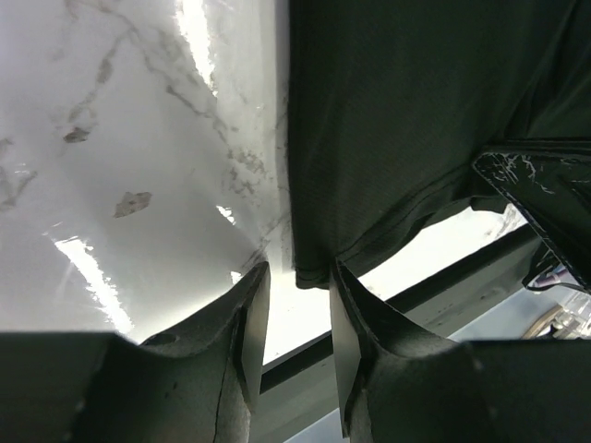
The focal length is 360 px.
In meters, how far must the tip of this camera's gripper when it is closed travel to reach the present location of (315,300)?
0.05

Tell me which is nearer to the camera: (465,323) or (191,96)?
(191,96)

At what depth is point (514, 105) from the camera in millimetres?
179

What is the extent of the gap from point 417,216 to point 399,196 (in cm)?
2.6

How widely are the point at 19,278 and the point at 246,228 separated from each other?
0.07m

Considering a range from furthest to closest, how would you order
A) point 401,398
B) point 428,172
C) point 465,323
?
point 465,323 → point 428,172 → point 401,398

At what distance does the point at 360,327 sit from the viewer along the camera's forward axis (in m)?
0.08

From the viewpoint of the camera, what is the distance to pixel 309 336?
0.22 meters

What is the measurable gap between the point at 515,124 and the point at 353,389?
0.17 metres

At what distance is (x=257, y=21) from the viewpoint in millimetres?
87

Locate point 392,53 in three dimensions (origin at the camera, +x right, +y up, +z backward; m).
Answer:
(0.030, 0.056, -0.117)

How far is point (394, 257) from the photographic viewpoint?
20.9cm

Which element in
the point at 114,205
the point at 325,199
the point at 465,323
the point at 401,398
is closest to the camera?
the point at 401,398

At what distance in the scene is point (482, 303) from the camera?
380 mm

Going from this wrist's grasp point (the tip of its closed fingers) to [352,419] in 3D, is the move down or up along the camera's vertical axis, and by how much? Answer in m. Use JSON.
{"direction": "down", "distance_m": 0.028}

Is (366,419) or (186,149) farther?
(186,149)

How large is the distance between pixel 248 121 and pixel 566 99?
0.625ft

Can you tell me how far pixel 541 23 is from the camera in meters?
0.15

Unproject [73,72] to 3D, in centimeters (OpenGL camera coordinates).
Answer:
(-4.7, 3.1, -7.5)

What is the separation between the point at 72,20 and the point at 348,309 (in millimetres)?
87

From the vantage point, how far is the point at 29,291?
100 mm

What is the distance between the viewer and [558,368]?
32 millimetres

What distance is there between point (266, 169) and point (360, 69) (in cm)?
4.3

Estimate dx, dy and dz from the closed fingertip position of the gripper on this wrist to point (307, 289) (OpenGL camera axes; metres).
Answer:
(0.005, -0.013, -0.026)

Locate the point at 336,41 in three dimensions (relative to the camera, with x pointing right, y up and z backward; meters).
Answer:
(0.010, 0.051, -0.102)

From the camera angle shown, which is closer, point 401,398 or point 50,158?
point 401,398

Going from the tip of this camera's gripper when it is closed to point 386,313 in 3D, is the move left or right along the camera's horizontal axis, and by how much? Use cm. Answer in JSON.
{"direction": "right", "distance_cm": 2.3}
